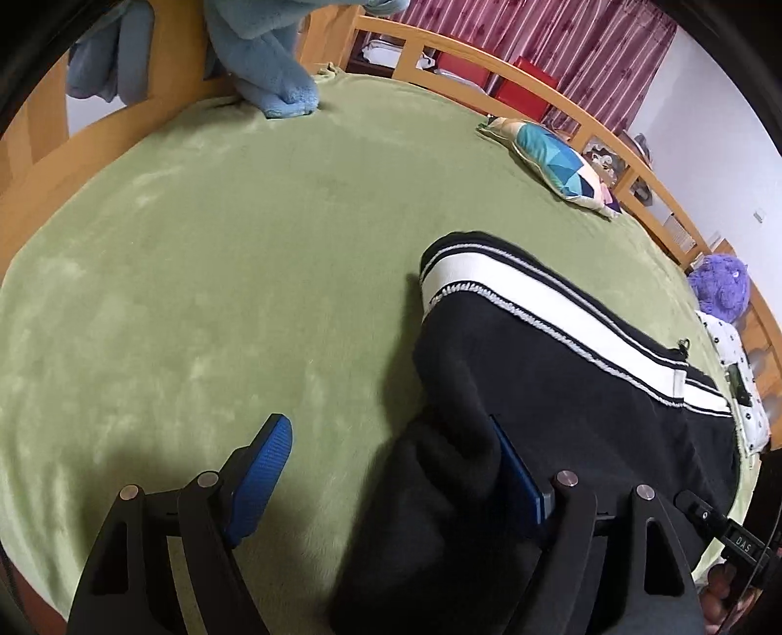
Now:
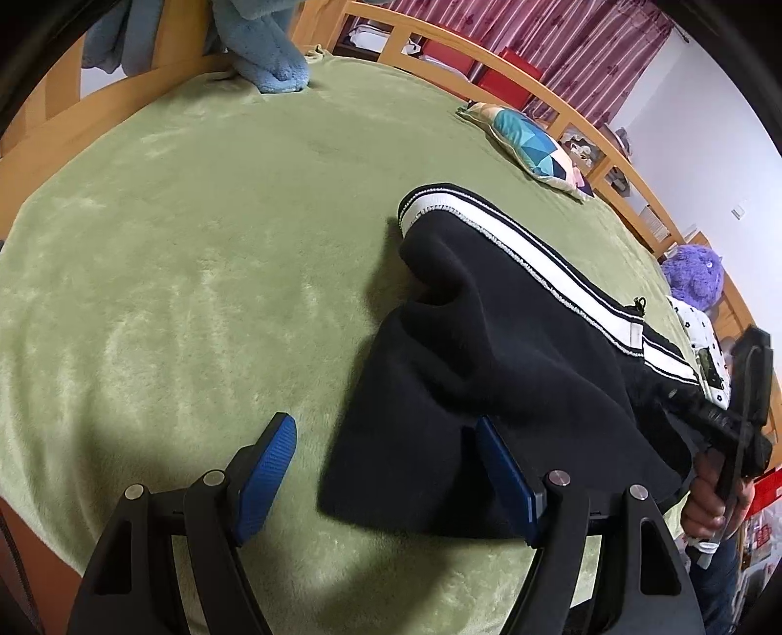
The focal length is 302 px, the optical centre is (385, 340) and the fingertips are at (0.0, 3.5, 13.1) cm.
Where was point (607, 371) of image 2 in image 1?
[647, 433]
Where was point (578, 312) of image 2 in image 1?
[624, 377]
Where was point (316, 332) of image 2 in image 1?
[322, 442]
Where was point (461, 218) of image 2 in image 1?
[492, 299]
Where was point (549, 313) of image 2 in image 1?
[591, 393]
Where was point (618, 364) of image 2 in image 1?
[658, 421]
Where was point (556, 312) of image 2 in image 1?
[599, 387]
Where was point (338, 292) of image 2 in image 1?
[348, 384]
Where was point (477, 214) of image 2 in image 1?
[510, 281]
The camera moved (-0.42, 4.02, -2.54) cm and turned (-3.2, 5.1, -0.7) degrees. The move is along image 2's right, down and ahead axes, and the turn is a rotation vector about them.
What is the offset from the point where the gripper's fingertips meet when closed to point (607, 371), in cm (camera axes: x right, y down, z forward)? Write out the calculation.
Same point in image 1: (647, 433)
Lens distortion: too large to triangulate
Estimated depth ≈ 18.4 cm
Right of the camera ≈ 17.0 cm
Down from the camera ≈ 2.4 cm
From the fingertips = (right, down, depth) − fingertips = (17.0, 2.4, 18.4) − (0.0, 3.5, 13.1) = (17.0, -1.1, 5.3) cm
Between the fingers? no
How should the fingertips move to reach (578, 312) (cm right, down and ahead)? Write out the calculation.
Same point in image 1: (624, 377)
Lens distortion: too large to triangulate
Estimated depth ≈ 20.1 cm
Right of the camera ≈ 15.1 cm
Down from the camera ≈ -2.2 cm
From the fingertips = (right, down, depth) − fingertips = (15.1, -2.2, 20.1) − (0.0, 3.5, 13.1) = (15.1, -5.7, 7.0) cm
Between the fingers? no
